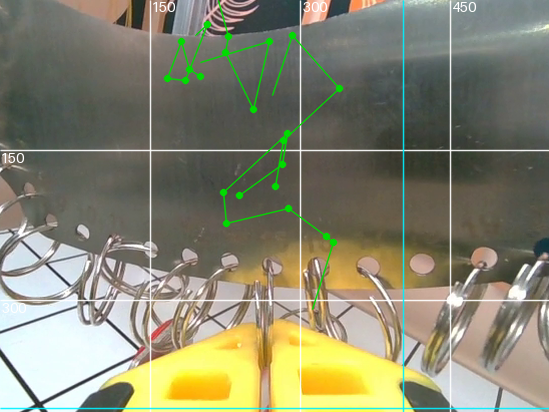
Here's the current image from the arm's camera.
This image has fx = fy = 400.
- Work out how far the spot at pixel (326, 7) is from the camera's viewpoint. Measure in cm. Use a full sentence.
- From where the picture was taken, the spot at pixel (326, 7) is about 60.1 cm away.
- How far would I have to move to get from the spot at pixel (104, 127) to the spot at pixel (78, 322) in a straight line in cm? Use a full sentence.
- distance from the spot at pixel (104, 127) to the spot at pixel (78, 322) is roughly 38.7 cm
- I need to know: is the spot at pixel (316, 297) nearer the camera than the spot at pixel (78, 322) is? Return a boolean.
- True
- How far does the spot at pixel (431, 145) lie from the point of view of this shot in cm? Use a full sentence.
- The range from the camera to the spot at pixel (431, 145) is 6.9 cm.
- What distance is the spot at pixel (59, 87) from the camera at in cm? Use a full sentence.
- The z-distance from the camera to the spot at pixel (59, 87) is 8.6 cm.
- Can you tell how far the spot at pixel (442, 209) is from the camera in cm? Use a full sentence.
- Seen from the camera, the spot at pixel (442, 209) lies at a depth of 7.1 cm.
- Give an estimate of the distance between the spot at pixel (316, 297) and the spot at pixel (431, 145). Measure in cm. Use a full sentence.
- The spot at pixel (316, 297) and the spot at pixel (431, 145) are 4.0 cm apart.
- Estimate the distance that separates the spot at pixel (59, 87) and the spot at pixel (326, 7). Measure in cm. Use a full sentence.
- In the real scene, the spot at pixel (59, 87) and the spot at pixel (326, 7) are separated by 59.9 cm, point to point.
